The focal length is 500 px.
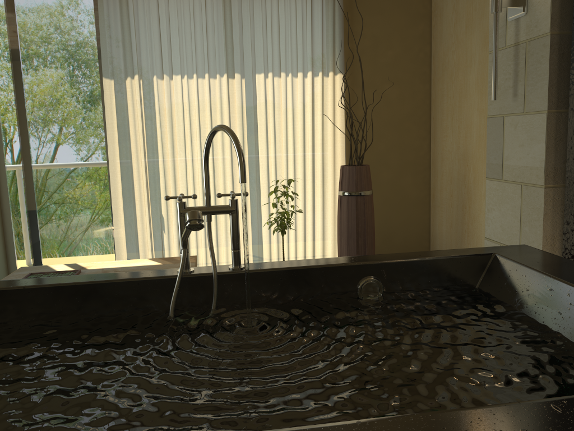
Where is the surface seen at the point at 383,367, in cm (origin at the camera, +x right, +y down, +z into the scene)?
(22, 36, 113)

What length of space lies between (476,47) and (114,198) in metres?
2.67

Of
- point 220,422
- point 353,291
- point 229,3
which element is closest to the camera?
point 220,422

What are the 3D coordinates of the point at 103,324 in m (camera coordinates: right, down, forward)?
(-0.54, 0.35, 1.47)

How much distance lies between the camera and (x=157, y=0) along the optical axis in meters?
3.46

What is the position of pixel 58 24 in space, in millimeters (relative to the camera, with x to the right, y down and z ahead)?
(-1649, -1319, 3589)

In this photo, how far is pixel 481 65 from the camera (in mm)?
3127

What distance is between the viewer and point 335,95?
373 cm

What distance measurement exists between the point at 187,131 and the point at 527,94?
7.52 ft

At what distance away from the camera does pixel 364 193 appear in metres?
3.08

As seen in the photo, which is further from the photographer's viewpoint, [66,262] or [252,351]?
[66,262]

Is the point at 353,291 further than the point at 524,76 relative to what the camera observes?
No

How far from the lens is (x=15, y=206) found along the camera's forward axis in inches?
146

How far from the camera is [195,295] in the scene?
1.57 meters

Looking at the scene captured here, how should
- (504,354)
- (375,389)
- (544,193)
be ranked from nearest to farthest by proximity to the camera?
(375,389) → (504,354) → (544,193)

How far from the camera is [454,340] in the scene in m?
1.28

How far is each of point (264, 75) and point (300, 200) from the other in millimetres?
964

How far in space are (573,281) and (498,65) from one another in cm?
136

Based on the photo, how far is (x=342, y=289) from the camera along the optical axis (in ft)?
5.36

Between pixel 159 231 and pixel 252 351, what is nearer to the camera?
pixel 252 351

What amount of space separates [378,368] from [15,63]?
140 inches

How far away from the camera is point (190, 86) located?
3.57 m

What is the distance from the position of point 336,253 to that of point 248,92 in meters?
1.41
